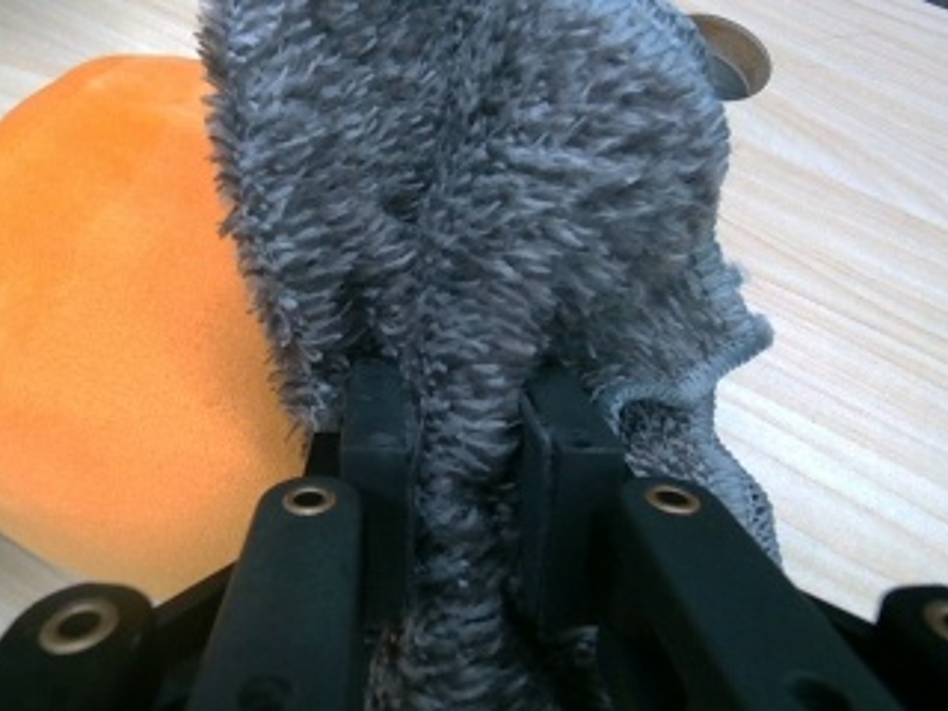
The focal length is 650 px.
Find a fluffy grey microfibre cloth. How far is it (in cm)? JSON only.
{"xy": [472, 143], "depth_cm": 8.5}
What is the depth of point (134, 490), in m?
0.107
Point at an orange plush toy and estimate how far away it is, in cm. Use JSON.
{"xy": [63, 365], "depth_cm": 12.5}
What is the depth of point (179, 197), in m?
0.126
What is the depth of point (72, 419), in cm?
12.4
